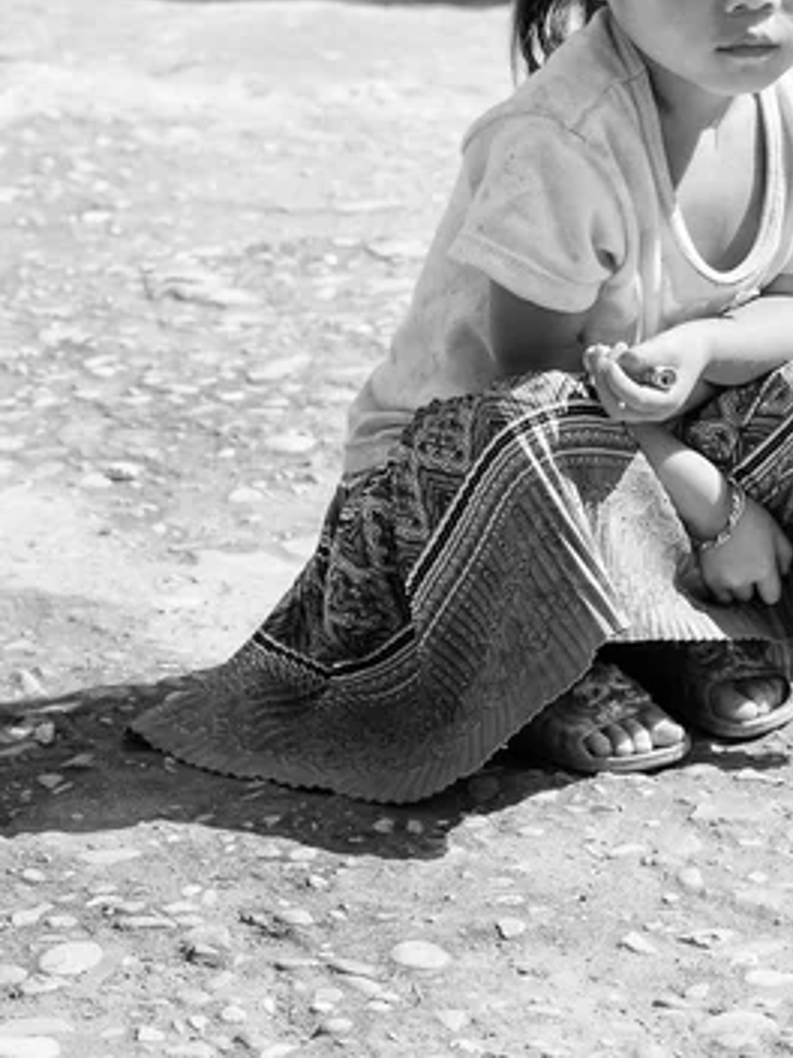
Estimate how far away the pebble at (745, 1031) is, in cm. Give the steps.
Endpoints: (705, 1028), (779, 1033)
Physical size: about 5.9 cm
Size in pixels = sqrt((779 - 705)^2 + (1033 - 1028)^2) = 74 px
Focal length: about 5600 px
Depth = focal length * physical size / size in pixels = 5600 * 5.9 / 74 = 446.5 cm
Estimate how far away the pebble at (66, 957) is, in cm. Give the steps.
Endpoints: (39, 959), (102, 959)
Physical size: about 5.2 cm
Size in pixels = 102 - 39 = 63 px
Depth = focal length * physical size / size in pixels = 5600 * 5.2 / 63 = 462.2 cm
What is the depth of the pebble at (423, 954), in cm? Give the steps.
Endpoints: (391, 952), (449, 961)
Physical size: about 4.9 cm
Size in pixels = sqrt((449 - 391)^2 + (961 - 952)^2) = 59 px
Depth = focal length * physical size / size in pixels = 5600 * 4.9 / 59 = 465.1 cm
